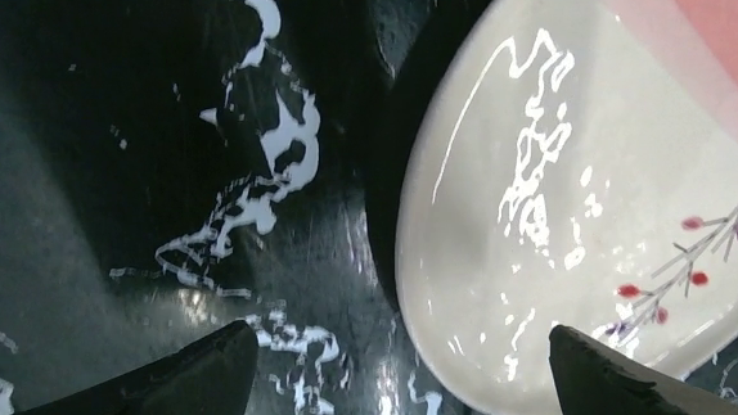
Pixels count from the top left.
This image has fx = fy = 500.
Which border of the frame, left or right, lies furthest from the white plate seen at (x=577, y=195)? Left.
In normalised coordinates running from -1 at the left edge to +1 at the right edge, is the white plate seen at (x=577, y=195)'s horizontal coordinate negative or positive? Positive.
